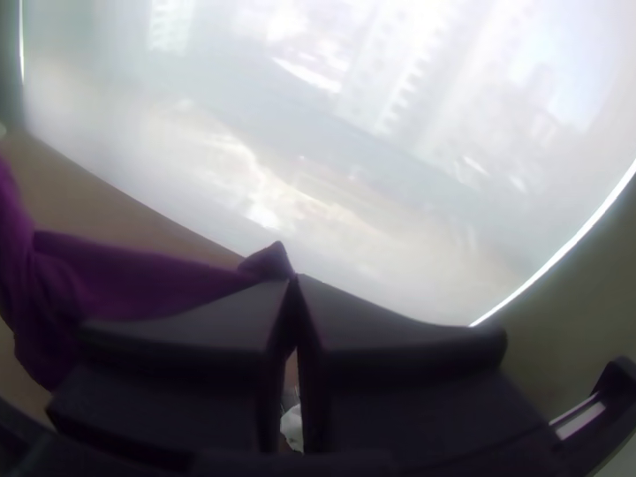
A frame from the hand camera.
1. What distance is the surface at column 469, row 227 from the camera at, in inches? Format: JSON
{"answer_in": 25.6}
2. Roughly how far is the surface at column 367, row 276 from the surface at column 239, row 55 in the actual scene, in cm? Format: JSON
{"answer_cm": 64.9}
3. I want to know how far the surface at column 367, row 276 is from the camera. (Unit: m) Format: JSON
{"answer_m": 0.843}
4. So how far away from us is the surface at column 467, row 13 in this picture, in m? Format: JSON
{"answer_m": 0.360}
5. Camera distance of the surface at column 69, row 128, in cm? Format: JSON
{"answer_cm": 78.4}
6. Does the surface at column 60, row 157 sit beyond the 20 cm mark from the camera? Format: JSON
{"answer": true}
